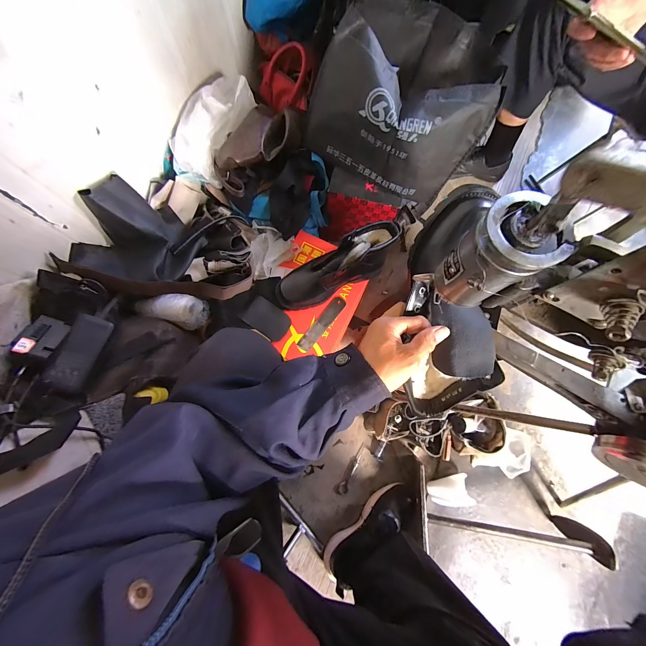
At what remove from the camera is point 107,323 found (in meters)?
0.52

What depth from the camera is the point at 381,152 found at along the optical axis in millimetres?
541

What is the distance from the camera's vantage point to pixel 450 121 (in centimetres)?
47.9

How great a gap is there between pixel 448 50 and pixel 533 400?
0.86 m

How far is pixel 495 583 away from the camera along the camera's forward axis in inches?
25.68

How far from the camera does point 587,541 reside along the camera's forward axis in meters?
0.59

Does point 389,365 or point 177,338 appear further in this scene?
point 177,338

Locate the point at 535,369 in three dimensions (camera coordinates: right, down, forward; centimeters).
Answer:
(26.1, 5.7, 33.8)

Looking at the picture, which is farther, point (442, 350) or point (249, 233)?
point (249, 233)

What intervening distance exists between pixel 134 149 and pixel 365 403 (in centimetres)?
68.9

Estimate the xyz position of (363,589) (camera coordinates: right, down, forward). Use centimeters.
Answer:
(7.5, 48.8, 50.2)

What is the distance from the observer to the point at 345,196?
62.9cm

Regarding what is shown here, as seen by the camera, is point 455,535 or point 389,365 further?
point 455,535

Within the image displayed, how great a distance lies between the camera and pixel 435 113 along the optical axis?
0.48m

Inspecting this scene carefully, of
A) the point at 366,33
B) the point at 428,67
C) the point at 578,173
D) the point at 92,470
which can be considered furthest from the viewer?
the point at 428,67

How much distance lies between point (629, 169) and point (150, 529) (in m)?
0.34

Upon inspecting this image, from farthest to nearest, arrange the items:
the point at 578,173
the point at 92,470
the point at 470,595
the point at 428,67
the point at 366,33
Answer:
the point at 470,595 > the point at 428,67 > the point at 366,33 > the point at 92,470 > the point at 578,173

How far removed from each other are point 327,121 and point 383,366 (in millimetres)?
515

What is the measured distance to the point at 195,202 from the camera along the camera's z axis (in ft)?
2.18

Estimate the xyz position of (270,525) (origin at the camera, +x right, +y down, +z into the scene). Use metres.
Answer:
(-0.071, 0.273, 0.371)

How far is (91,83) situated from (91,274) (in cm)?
31.0

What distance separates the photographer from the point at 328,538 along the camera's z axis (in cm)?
66.5

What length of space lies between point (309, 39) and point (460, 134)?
48.7cm
